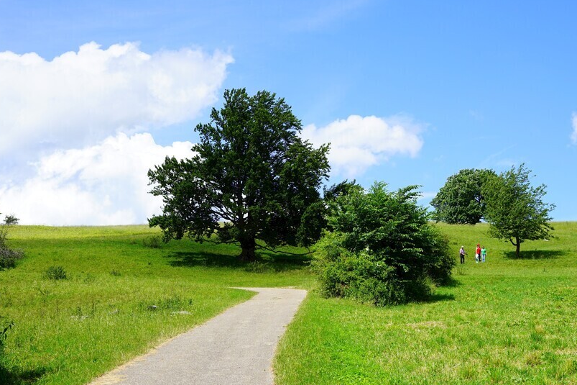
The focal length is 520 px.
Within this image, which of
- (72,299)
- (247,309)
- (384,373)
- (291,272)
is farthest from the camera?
(291,272)

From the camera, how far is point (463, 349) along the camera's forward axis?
1422 centimetres

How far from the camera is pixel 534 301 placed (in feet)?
84.1

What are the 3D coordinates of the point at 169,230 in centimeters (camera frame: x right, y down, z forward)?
(-1372, 437, 6004)

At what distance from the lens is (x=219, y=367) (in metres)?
12.8

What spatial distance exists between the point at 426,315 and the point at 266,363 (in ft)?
34.7

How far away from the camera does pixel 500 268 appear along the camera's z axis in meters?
51.1

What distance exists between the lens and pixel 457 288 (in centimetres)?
3307

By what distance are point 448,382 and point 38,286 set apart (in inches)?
1259

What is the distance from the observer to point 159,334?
1731 cm

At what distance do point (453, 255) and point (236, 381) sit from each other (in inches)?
1157

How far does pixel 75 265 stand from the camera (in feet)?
178

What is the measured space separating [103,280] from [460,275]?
28217mm

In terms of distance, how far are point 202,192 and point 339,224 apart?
106ft

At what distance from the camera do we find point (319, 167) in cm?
5948

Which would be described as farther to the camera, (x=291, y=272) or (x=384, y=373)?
(x=291, y=272)

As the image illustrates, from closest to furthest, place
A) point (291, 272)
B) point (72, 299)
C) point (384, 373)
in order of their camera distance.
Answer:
point (384, 373) < point (72, 299) < point (291, 272)

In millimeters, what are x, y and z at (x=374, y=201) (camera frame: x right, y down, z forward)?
(4764, 478, 28764)

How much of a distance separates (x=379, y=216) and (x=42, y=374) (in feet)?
64.5

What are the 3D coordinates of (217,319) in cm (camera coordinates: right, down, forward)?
(-288, 515, 2116)

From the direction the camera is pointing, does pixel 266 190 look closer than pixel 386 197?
No

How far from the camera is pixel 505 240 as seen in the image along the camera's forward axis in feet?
218

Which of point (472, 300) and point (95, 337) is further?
point (472, 300)
